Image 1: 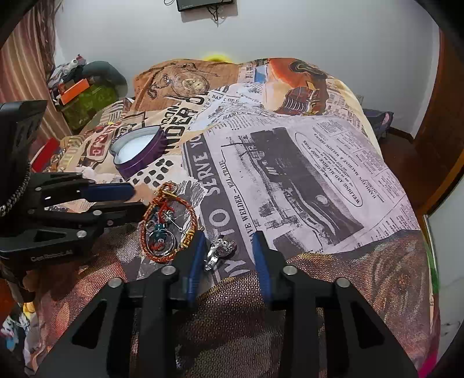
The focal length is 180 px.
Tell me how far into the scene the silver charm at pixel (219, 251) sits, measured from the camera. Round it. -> 5 inches
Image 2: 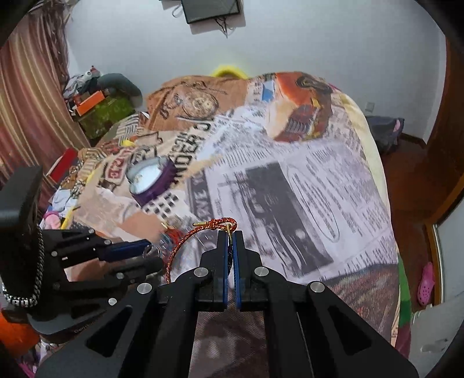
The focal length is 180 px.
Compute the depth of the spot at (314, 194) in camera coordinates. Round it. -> 9 inches
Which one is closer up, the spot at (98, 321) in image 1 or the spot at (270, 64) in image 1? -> The spot at (98, 321) in image 1
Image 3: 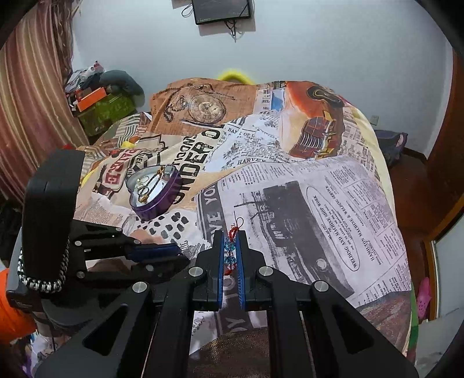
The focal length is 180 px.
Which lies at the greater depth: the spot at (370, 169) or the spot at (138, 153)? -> The spot at (138, 153)
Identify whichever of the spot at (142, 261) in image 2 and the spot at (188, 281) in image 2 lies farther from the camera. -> The spot at (142, 261) in image 2
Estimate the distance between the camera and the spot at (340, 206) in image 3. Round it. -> 8 inches
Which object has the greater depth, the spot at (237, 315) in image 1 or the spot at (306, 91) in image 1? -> The spot at (306, 91) in image 1
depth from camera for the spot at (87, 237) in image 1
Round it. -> 3 inches
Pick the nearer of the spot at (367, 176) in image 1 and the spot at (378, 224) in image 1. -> The spot at (378, 224) in image 1
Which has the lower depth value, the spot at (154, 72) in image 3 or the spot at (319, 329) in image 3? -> The spot at (319, 329) in image 3
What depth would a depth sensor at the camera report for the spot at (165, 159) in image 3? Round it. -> 14 inches
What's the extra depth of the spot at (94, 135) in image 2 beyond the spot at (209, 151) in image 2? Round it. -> 40 inches
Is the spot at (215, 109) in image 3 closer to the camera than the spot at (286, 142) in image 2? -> No
